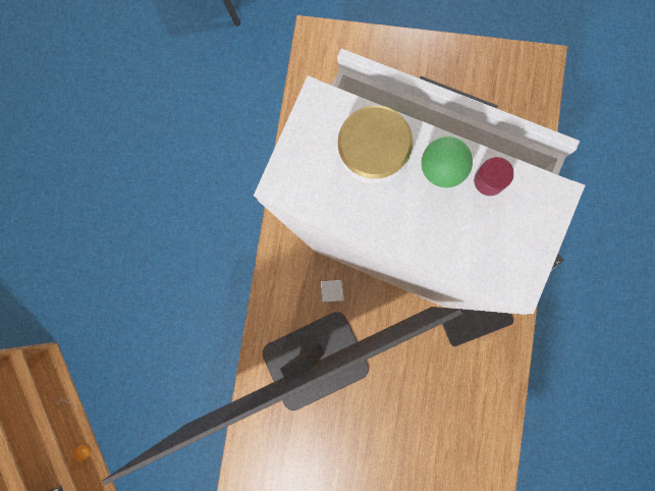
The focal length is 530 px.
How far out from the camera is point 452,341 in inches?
48.52

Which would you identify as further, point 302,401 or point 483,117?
point 302,401

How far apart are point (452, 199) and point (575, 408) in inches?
69.91

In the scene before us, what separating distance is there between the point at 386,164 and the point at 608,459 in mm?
1964

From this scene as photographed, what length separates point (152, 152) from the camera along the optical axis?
2278 mm

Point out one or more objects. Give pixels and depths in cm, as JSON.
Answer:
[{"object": "cylinder", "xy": [493, 176], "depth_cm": 57.4}, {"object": "can", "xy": [375, 144], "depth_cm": 59.0}, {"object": "monitor", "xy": [280, 351], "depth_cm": 126.1}, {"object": "phone", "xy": [475, 325], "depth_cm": 123.2}]

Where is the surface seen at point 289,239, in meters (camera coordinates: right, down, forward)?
(-0.092, -0.014, 1.297)

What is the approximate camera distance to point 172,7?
2.34 m

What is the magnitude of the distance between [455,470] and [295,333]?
484mm

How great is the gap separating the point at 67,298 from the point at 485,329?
1.78 m

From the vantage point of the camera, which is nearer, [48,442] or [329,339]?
[329,339]

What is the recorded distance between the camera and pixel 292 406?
1.25 meters

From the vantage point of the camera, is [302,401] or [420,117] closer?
[420,117]

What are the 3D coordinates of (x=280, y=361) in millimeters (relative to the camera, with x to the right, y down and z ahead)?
(-111, 275, 1258)

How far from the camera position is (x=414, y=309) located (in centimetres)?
125.5

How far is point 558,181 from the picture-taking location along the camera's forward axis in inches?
23.77

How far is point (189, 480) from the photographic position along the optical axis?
2121 millimetres

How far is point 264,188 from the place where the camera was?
2.068 feet
